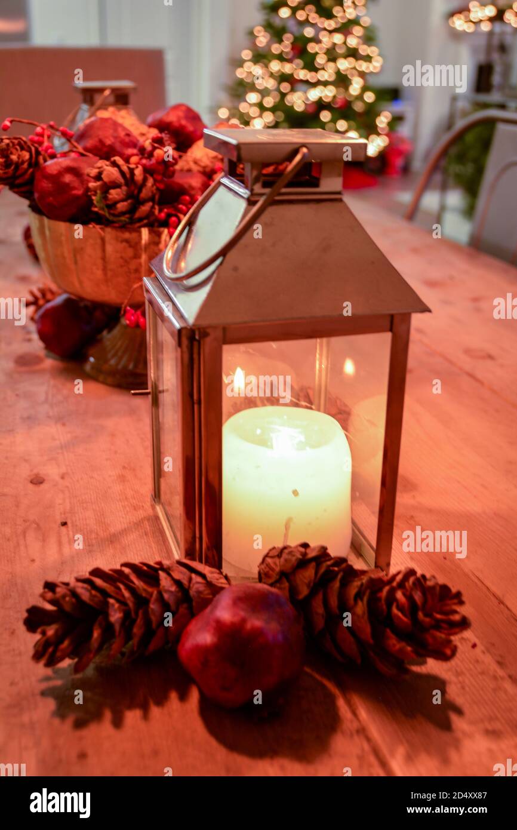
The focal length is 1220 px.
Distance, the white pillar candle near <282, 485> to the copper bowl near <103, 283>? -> 0.330 m
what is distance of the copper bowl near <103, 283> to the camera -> 0.928 m
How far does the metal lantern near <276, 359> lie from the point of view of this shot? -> 0.668 m
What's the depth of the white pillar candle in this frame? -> 0.658 m
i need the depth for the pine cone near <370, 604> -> 0.608 m
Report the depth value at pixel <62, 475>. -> 0.832 m
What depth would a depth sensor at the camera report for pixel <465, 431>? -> 0.916 m
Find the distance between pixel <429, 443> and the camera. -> 0.899 m
